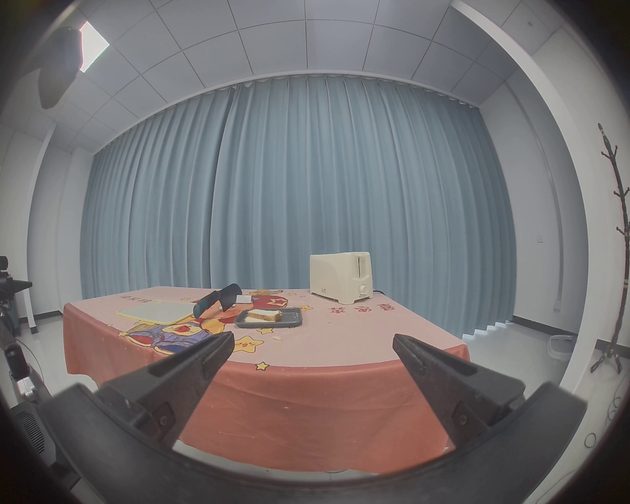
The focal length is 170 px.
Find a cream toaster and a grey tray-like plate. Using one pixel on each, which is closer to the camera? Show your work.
Cream toaster: at (341, 276), depth ≈ 51.4 cm
Grey tray-like plate: at (292, 319), depth ≈ 38.4 cm
Comparison: 38.4 < 51.4
Closer: grey tray-like plate
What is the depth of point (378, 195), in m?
1.240
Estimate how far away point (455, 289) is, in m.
1.234
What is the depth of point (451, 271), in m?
1.235
